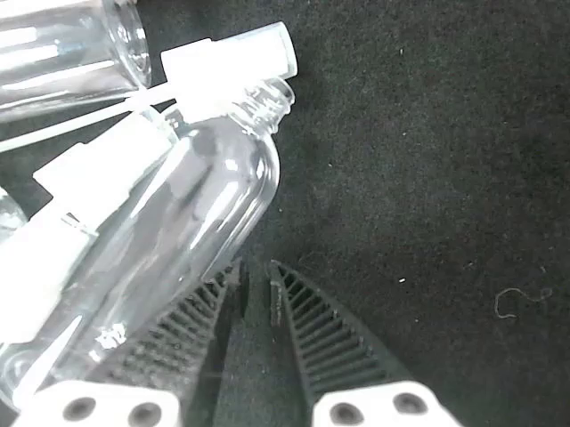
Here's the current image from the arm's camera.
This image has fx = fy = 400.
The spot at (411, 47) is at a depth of 157 mm.
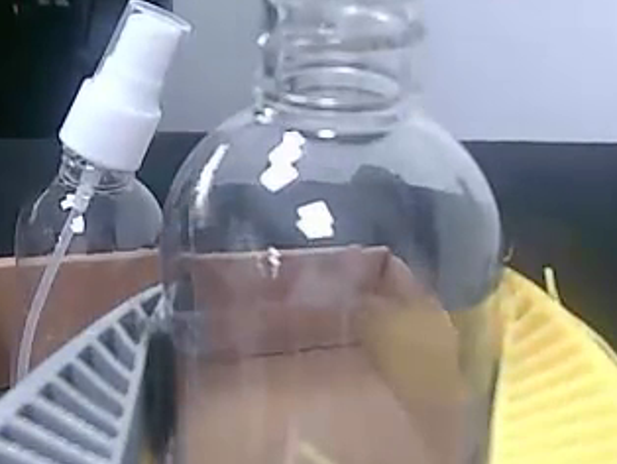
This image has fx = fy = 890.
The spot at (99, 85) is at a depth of 223 mm.
